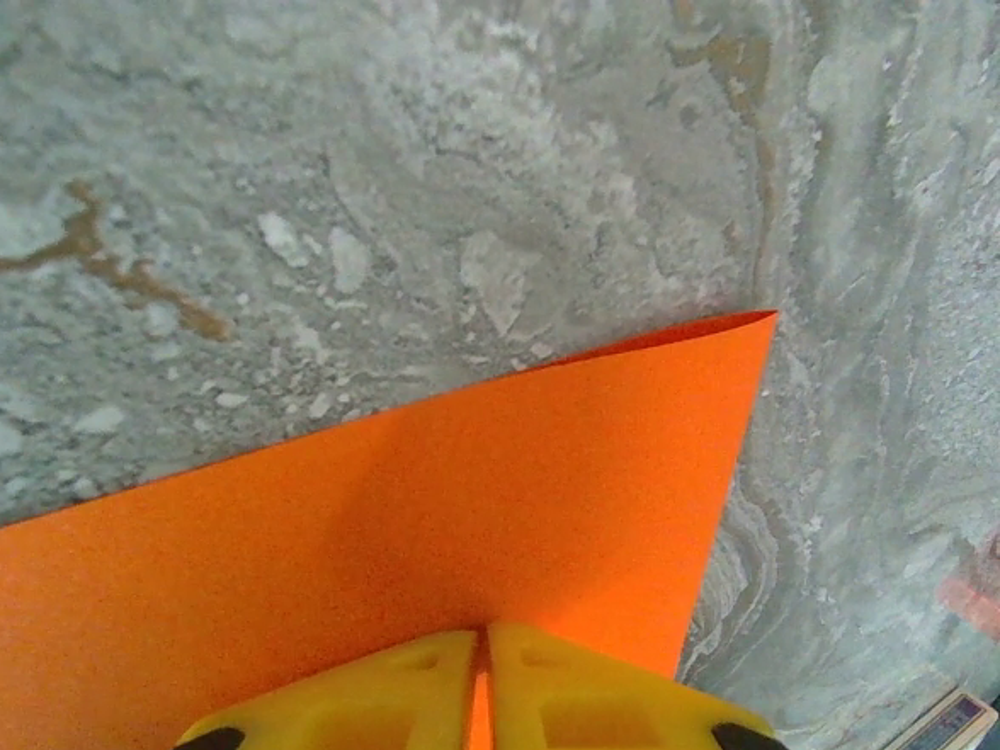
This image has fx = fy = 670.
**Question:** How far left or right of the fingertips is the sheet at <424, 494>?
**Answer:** Left: 0.2 in.

